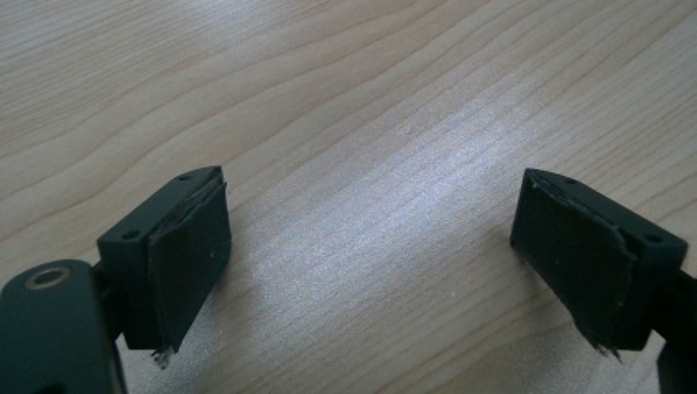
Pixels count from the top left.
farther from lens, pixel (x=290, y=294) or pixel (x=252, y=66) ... Pixel (x=252, y=66).
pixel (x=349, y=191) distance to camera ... 4.3 inches.
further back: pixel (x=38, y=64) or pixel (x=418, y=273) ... Pixel (x=38, y=64).
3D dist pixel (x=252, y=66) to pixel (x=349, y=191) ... 2.4 inches.
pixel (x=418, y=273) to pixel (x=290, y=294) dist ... 1.4 inches.
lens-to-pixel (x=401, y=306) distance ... 3.8 inches.
